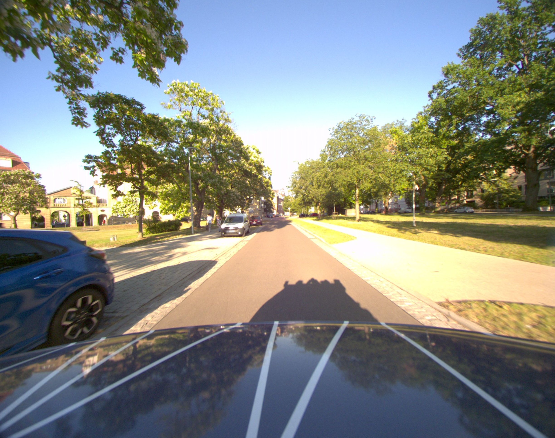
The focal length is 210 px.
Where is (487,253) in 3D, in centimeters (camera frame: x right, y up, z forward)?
(674, -109, 668)

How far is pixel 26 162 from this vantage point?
52.0m

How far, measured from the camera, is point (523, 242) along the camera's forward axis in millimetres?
7441

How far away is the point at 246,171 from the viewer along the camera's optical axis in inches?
1290

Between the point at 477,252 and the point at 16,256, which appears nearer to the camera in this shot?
the point at 16,256

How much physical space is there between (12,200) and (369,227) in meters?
56.6

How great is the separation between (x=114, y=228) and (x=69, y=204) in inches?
897

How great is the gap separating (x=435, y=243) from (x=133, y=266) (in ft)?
38.7

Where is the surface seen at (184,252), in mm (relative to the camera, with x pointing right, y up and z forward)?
(-4343, -1556, 9598)

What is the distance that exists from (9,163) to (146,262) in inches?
2874

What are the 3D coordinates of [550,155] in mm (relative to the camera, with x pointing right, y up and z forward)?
(34044, 7881, 25931)

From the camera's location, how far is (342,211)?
68.0 m

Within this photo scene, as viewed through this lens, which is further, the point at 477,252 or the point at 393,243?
the point at 393,243

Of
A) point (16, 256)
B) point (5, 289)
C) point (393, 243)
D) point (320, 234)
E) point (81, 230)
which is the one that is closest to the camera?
point (5, 289)

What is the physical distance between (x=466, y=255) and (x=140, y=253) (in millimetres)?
12507

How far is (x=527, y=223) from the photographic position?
541 inches

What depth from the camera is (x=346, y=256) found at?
26.3 ft

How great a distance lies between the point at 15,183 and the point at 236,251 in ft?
192

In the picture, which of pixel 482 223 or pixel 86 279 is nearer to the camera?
pixel 86 279

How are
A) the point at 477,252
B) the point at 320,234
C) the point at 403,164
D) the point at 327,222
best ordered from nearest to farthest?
1. the point at 477,252
2. the point at 403,164
3. the point at 320,234
4. the point at 327,222

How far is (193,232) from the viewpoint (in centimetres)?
1687

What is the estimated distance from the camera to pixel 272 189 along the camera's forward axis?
49.5m

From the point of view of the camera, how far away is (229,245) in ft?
38.5
